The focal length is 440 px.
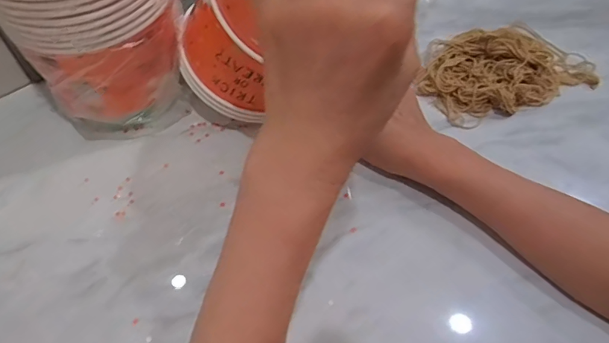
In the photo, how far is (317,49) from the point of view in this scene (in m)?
0.209

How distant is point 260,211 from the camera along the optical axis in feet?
0.766

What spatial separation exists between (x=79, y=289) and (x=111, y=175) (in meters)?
0.121

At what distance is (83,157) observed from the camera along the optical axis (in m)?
0.464

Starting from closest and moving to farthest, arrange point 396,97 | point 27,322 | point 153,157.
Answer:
point 396,97
point 27,322
point 153,157

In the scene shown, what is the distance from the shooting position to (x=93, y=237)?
0.414 metres

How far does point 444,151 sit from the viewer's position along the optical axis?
0.434 meters

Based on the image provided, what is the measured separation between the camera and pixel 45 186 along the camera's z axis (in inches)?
17.28

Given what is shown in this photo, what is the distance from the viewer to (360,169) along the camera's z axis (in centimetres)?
46.8

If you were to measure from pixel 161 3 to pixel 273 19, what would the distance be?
22.0 centimetres

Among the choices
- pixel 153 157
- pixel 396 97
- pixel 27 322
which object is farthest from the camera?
pixel 153 157

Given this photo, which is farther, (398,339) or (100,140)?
(100,140)

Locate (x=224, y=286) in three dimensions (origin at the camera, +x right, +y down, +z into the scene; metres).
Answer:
(-0.045, 0.064, 0.247)

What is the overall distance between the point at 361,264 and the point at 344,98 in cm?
24.1

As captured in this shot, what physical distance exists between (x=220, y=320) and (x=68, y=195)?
0.277 m

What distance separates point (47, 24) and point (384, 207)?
34.4 centimetres

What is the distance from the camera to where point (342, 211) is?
444 millimetres

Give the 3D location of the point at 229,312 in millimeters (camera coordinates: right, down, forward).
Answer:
(-43, 78, 245)

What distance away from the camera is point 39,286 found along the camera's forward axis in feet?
1.262

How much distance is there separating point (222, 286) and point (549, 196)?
31.1cm

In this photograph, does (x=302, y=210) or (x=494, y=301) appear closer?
(x=302, y=210)

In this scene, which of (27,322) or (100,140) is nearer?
(27,322)

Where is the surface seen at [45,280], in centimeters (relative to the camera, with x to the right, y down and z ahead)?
(-23.6, 9.9, 38.8)
